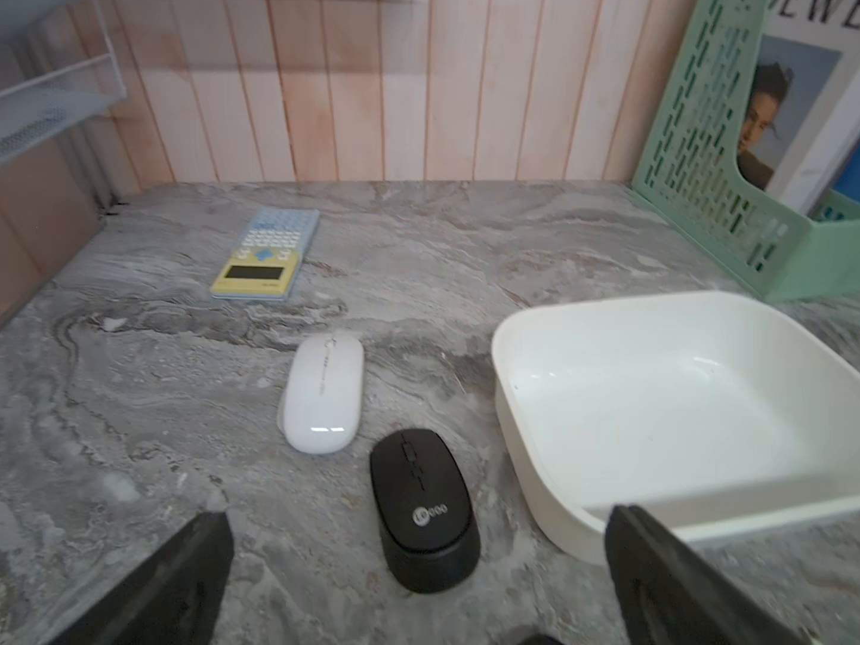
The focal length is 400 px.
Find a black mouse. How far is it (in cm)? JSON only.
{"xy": [430, 536], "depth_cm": 22.6}
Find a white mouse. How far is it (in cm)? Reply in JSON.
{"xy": [318, 414], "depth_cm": 28.7}
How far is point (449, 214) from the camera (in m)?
0.55
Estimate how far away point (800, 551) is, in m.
0.25
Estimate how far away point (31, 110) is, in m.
0.38
